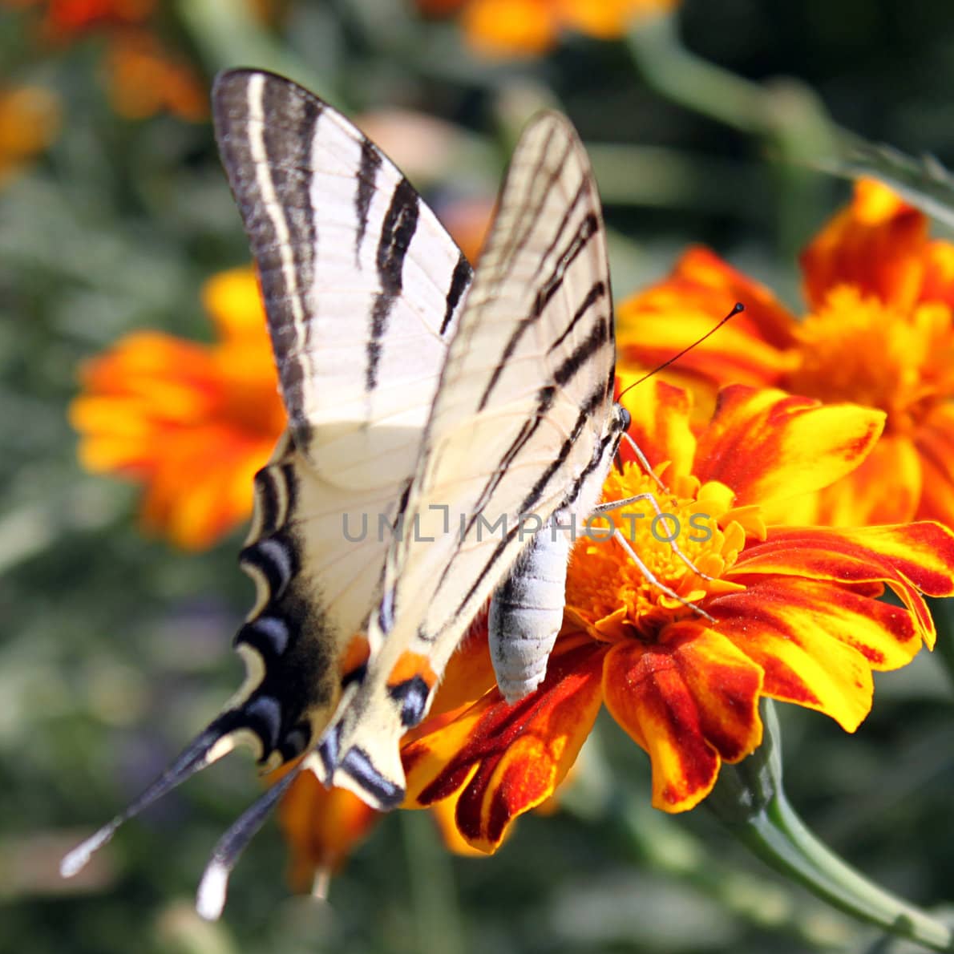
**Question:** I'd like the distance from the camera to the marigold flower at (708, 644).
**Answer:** Approx. 12.6 centimetres

